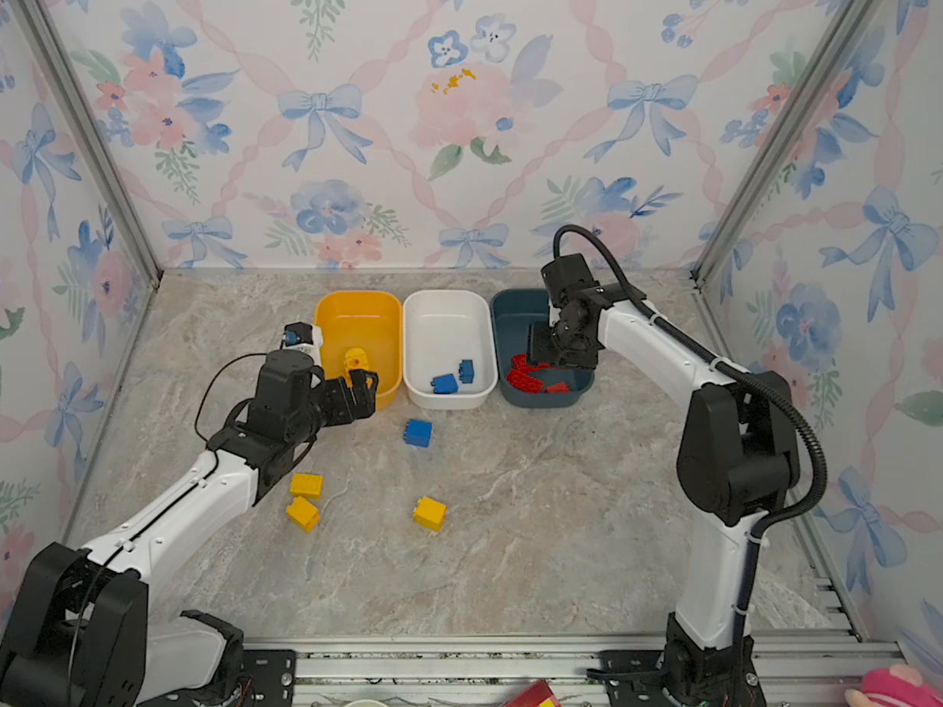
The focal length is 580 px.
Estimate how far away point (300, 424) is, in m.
0.70
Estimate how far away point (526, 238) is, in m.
1.21
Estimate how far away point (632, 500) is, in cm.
91.8
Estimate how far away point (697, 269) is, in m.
1.25
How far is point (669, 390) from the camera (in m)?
0.62
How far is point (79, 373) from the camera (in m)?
1.00
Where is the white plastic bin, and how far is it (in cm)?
(449, 338), 112.4 cm
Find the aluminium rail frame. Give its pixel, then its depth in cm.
(439, 683), 76.8 cm
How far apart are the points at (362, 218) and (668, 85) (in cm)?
58.8
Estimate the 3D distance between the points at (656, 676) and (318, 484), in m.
0.53
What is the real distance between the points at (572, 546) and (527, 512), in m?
0.08
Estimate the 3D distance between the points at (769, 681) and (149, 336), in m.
1.14
